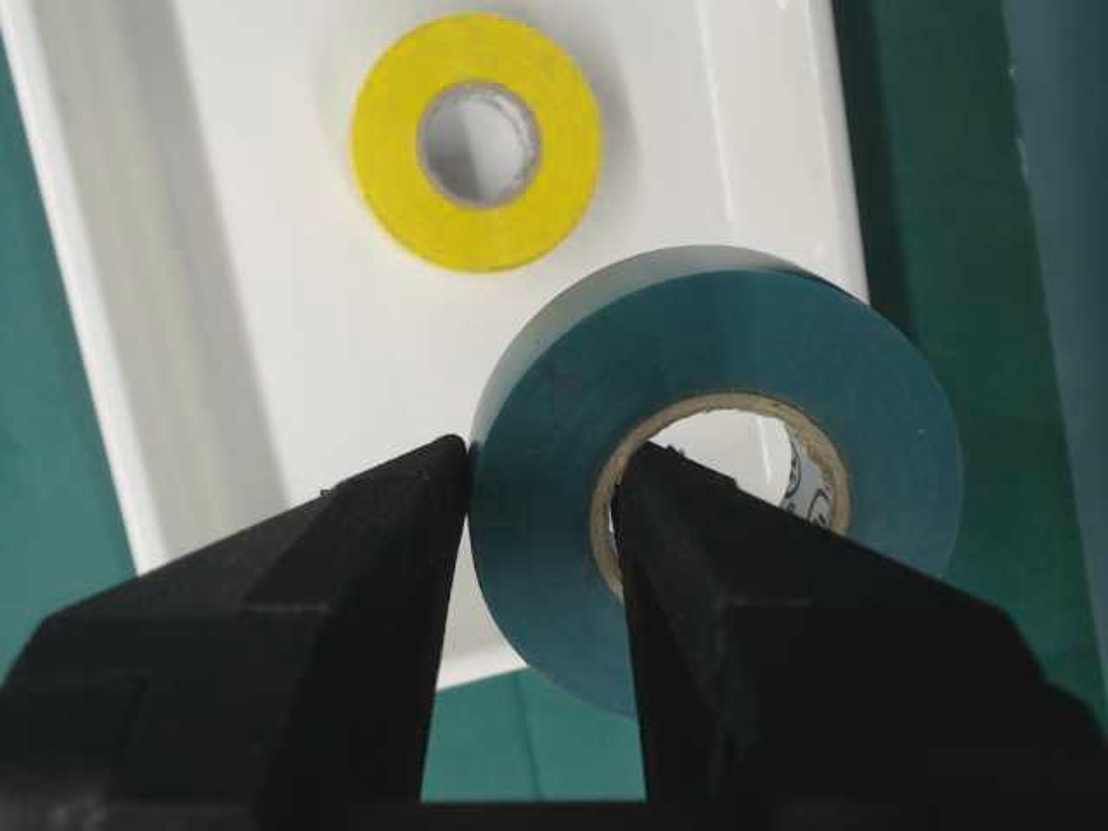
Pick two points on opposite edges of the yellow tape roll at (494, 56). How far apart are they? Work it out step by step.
Actual size ≈ 7.3 cm
Opposite edges: (356, 103), (595, 182)
Size in the image = √((595 - 356)² + (182 - 103)²) = 252 px
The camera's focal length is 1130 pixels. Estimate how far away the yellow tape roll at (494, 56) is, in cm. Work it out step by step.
Distance = focal length · actual size / size in the image = 1130 · 7.3 / 252 = 32.7 cm
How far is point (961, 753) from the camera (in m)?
0.08
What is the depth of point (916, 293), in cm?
39.0
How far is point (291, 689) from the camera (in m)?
0.08
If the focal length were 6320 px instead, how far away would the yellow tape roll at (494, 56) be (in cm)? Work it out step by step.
Distance = focal length · actual size / size in the image = 6320 · 7.3 / 252 = 183.1 cm
